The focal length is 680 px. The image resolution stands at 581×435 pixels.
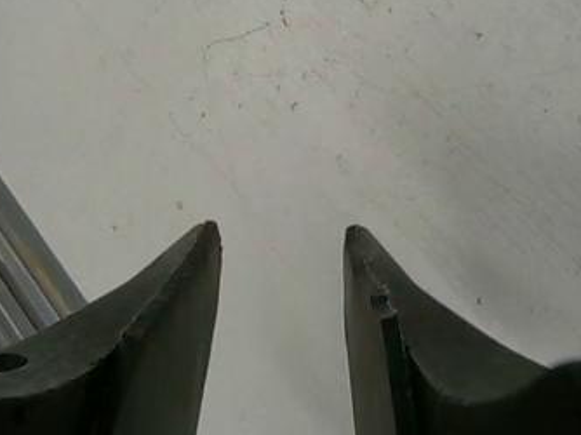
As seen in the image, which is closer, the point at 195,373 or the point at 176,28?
the point at 195,373

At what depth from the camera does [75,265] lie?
12.34 inches

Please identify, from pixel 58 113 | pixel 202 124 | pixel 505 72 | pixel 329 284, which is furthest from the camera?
pixel 58 113

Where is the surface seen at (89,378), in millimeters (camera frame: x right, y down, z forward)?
(-20, 16, 70)

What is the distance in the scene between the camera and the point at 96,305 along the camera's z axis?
0.331 ft

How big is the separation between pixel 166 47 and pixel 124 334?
212mm

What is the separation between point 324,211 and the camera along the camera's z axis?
249 millimetres

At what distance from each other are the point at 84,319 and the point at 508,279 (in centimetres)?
15.7

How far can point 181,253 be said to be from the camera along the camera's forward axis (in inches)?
4.95

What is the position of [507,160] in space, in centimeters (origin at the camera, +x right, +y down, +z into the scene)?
(6.9, -1.8, 21.5)

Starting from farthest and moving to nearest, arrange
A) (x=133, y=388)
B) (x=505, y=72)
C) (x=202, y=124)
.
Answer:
(x=202, y=124) → (x=505, y=72) → (x=133, y=388)

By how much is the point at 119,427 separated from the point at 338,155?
0.178 meters

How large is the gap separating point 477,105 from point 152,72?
13.8cm

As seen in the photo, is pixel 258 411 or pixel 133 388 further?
pixel 258 411

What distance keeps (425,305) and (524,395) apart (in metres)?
0.060

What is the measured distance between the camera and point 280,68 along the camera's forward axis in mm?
254

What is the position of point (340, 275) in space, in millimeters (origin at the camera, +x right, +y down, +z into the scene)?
(18, 21, 248)

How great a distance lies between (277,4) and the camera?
253 mm

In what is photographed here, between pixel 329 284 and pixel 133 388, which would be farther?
pixel 329 284

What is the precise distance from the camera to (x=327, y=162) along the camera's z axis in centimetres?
24.7

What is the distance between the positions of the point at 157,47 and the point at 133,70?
0.052 ft

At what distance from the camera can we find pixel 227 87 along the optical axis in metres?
0.267

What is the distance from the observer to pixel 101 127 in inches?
11.84
